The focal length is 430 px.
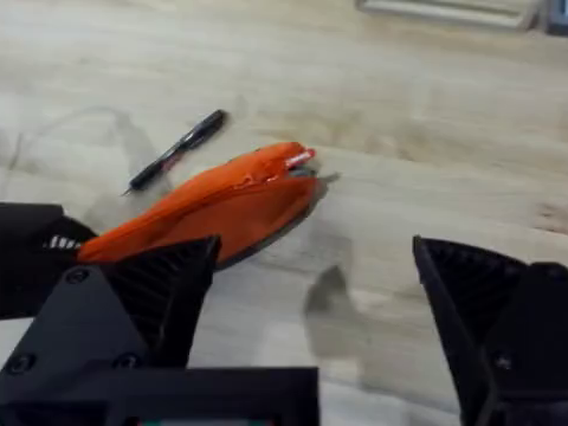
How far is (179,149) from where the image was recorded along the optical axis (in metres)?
0.475

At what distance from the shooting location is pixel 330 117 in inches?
17.93

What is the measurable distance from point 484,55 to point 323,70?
0.169 meters

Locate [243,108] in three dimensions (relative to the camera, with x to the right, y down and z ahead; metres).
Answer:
(-0.044, -0.115, 0.477)

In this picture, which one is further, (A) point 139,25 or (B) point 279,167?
(A) point 139,25

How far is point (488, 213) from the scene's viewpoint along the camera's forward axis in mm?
405

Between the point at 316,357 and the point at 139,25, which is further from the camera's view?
the point at 139,25

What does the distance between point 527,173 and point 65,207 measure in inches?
19.09

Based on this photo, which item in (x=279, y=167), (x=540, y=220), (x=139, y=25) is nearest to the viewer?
(x=279, y=167)

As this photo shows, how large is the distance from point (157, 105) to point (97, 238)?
19.0cm

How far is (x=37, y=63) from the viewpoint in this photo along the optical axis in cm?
54.2

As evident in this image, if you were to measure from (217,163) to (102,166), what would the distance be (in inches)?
5.22

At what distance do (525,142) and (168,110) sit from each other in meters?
0.379

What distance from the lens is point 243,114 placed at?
476 mm

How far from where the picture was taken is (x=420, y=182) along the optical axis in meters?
0.423

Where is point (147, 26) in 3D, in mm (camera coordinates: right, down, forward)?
(-162, -222, 524)

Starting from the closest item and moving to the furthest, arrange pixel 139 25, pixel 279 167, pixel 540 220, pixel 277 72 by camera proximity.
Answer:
pixel 279 167 → pixel 540 220 → pixel 277 72 → pixel 139 25

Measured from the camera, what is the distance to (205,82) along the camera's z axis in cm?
49.3

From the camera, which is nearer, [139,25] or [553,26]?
[553,26]

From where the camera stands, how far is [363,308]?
411 mm

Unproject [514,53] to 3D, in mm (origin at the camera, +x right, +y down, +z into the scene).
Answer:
(239, -166, 432)

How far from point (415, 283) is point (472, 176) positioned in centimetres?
11.9

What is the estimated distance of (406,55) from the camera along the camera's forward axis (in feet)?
1.490
